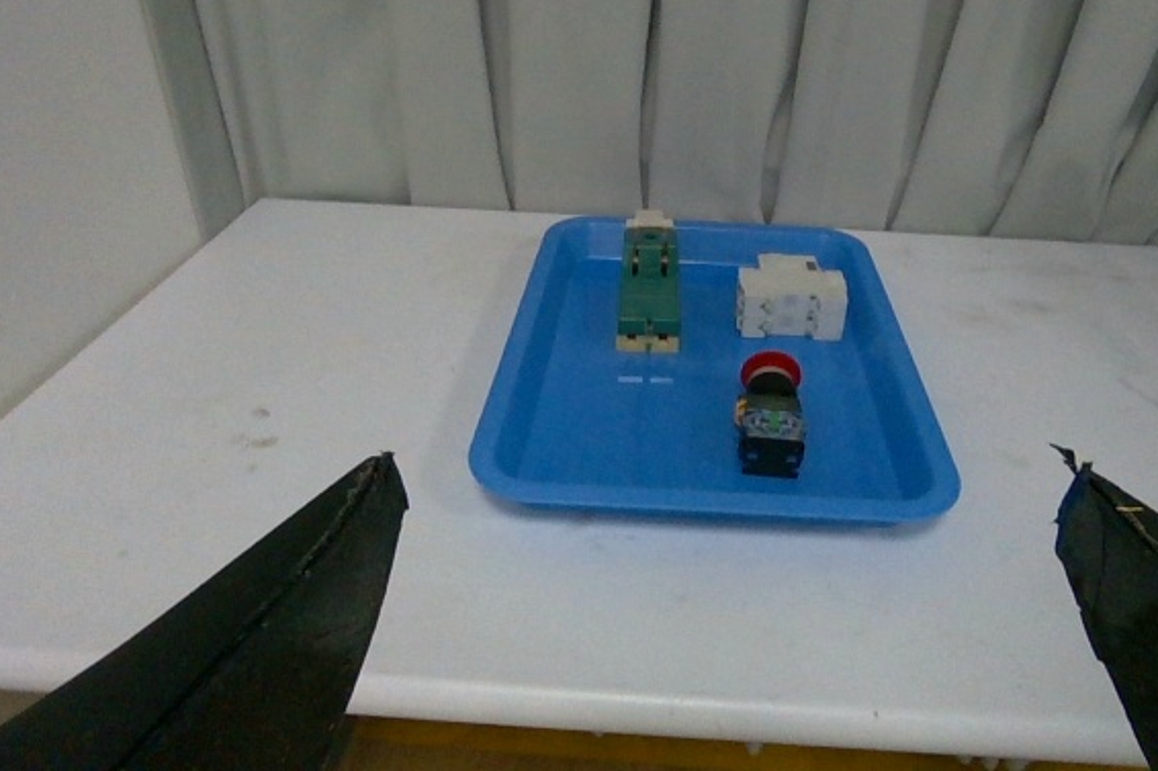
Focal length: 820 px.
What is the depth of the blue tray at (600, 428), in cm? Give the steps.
Physical size ≈ 25.5 cm
Edge pixels: (502, 359), (919, 380)
Apparent size = √((919 - 502)² + (380 - 359)²) = 418 px
Distance = focal length · physical size / apparent size = 820 · 25.5 / 418 = 50.0 cm
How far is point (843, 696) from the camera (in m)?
0.355
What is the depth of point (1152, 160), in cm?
68.4
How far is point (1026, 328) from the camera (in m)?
0.621
